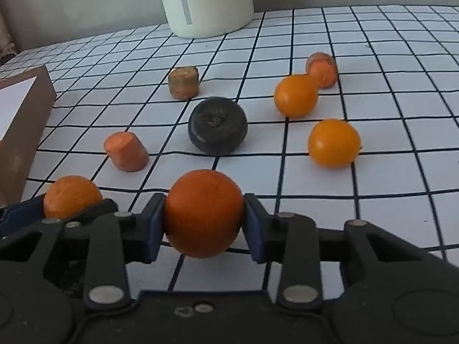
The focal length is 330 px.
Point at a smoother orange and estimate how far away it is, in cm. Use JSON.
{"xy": [203, 204], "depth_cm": 11.7}
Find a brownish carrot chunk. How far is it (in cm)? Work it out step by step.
Position in the image: (184, 79)
Edge pixels: (183, 66), (183, 100)
Size in pixels = 100 − 66 = 34 px
Actual size ≈ 3.4 cm
Depth = focal length × actual size ÷ size in pixels = 330 × 3.4 ÷ 34 = 33.0 cm
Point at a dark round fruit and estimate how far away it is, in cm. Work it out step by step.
Position in the image: (218, 120)
Edge pixels: (203, 151), (232, 100)
Size in pixels = √((232 − 203)² + (151 − 100)²) = 59 px
Actual size ≈ 4.1 cm
Depth = focal length × actual size ÷ size in pixels = 330 × 4.1 ÷ 59 = 22.9 cm
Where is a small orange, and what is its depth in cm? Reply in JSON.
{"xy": [334, 140], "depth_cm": 18.8}
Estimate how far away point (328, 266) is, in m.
0.137
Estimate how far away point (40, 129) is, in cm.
31.8
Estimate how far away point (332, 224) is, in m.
0.165
